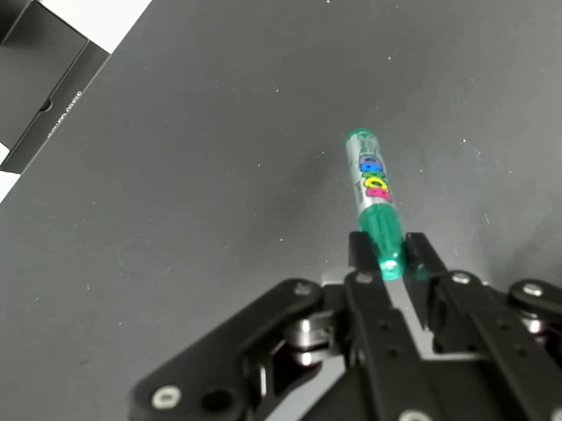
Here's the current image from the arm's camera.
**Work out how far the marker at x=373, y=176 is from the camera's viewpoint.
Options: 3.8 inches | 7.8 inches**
7.8 inches

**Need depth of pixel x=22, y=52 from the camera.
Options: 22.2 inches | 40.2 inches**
22.2 inches

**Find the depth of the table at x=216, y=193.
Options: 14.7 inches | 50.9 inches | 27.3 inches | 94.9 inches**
14.7 inches

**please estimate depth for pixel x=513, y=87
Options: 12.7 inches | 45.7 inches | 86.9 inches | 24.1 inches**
12.7 inches

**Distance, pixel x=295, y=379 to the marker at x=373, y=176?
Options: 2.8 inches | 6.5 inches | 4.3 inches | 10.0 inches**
4.3 inches

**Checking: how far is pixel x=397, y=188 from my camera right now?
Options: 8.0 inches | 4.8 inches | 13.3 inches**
13.3 inches

